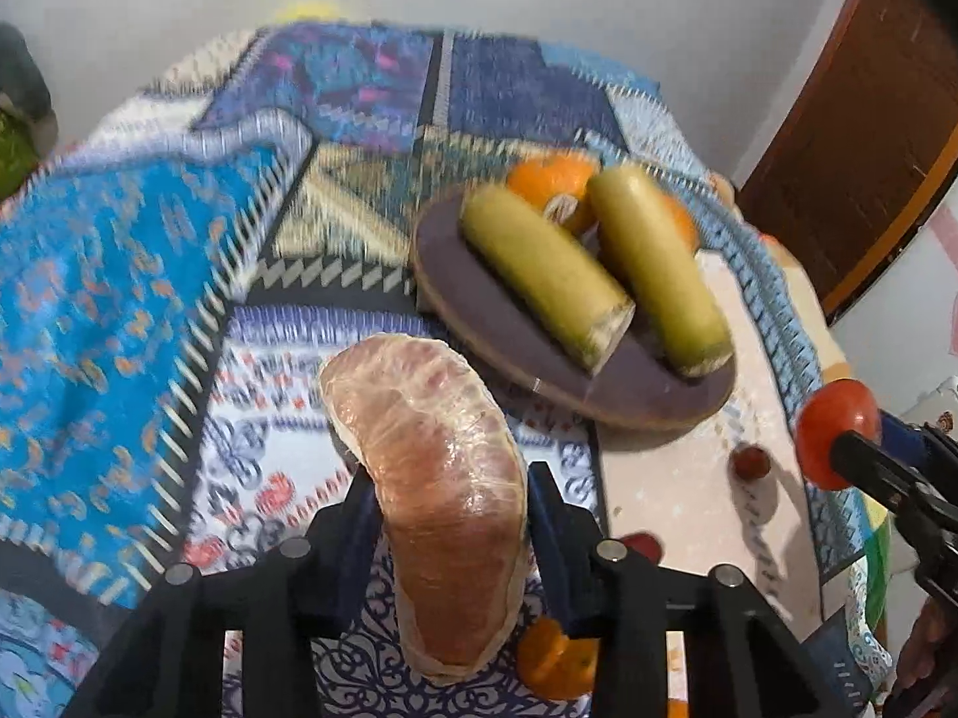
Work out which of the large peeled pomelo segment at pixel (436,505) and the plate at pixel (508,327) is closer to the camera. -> the large peeled pomelo segment
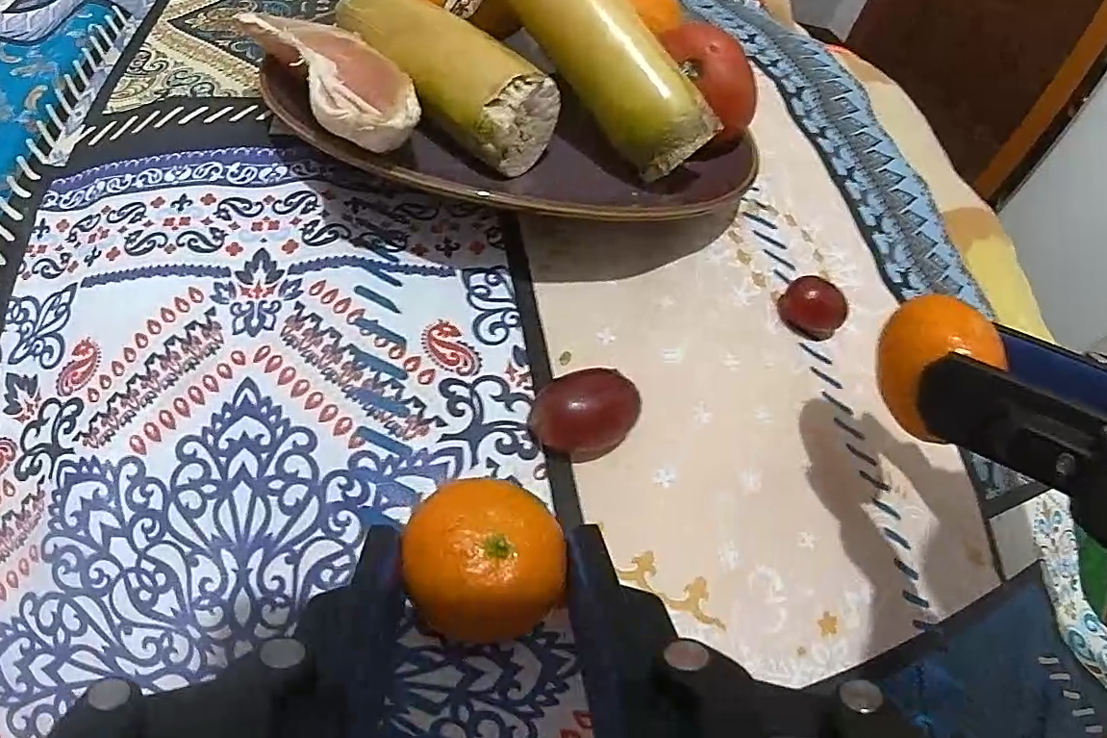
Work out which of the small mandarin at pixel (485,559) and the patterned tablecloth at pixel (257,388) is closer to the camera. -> the small mandarin
